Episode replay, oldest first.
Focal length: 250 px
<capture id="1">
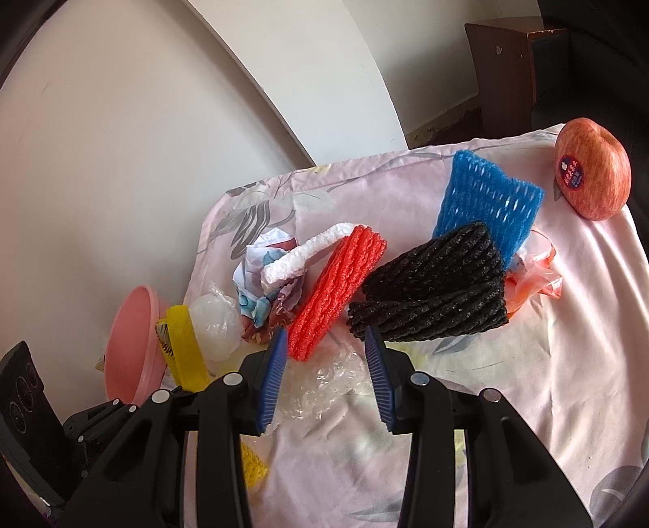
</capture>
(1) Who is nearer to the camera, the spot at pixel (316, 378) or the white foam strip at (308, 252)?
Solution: Of the spot at pixel (316, 378) and the white foam strip at (308, 252), the shallower in depth is the spot at pixel (316, 378).
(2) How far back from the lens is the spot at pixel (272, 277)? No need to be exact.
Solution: The depth of the spot at pixel (272, 277) is 18cm.
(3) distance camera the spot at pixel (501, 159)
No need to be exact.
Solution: The depth of the spot at pixel (501, 159) is 17cm.
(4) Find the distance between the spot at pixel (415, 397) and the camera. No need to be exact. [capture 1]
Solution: The depth of the spot at pixel (415, 397) is 7cm.
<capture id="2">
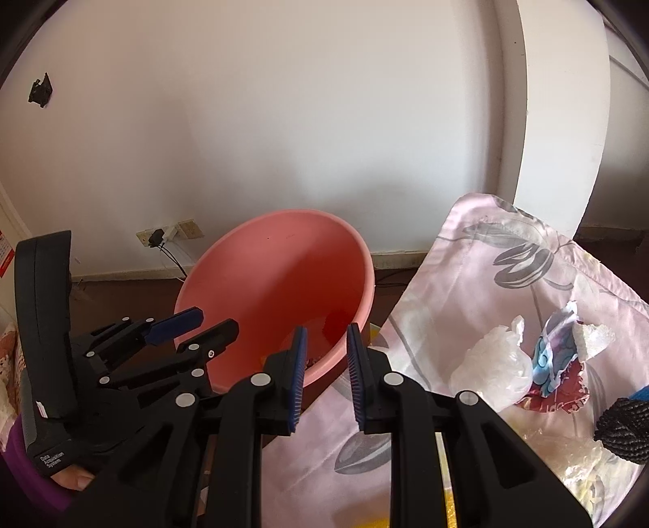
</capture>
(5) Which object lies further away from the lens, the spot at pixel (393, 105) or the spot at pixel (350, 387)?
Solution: Seen from the camera, of the spot at pixel (393, 105) and the spot at pixel (350, 387) the further one is the spot at pixel (393, 105).
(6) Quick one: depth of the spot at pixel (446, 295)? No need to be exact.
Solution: The spot at pixel (446, 295) is at a depth of 21cm.
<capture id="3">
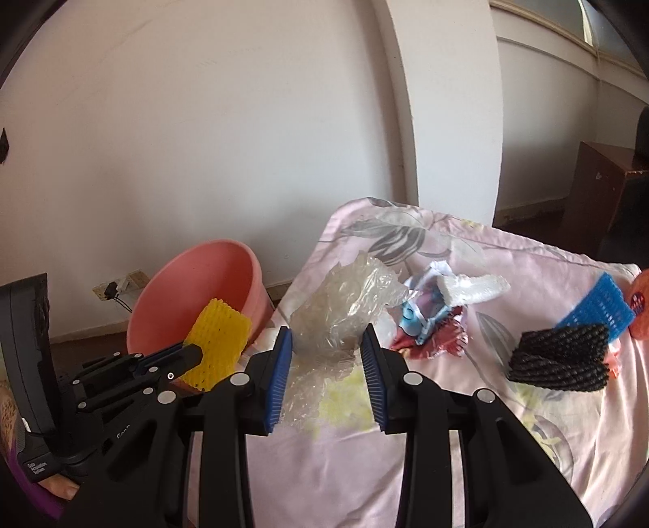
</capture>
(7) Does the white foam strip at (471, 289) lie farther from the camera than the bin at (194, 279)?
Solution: no
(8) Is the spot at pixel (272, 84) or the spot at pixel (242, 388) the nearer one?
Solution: Comparing the spot at pixel (272, 84) with the spot at pixel (242, 388), the nearer to the camera is the spot at pixel (242, 388).
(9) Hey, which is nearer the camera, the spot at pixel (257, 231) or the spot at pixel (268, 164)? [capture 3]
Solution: Of the spot at pixel (257, 231) and the spot at pixel (268, 164), nearest the camera position is the spot at pixel (268, 164).
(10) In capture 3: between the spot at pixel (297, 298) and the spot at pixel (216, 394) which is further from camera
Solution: Depth comparison of the spot at pixel (297, 298) and the spot at pixel (216, 394): the farther is the spot at pixel (297, 298).
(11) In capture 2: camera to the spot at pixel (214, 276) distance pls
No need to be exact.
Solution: Relative to the camera, the spot at pixel (214, 276) sits at a depth of 30cm.
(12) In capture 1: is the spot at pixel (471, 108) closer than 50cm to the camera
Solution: no
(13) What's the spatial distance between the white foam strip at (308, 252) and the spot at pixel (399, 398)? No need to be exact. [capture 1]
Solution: Between the white foam strip at (308, 252) and the spot at pixel (399, 398), the distance is 13cm.
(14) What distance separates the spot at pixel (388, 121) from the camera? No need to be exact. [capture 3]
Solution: The spot at pixel (388, 121) lies at roughly 55cm from the camera.
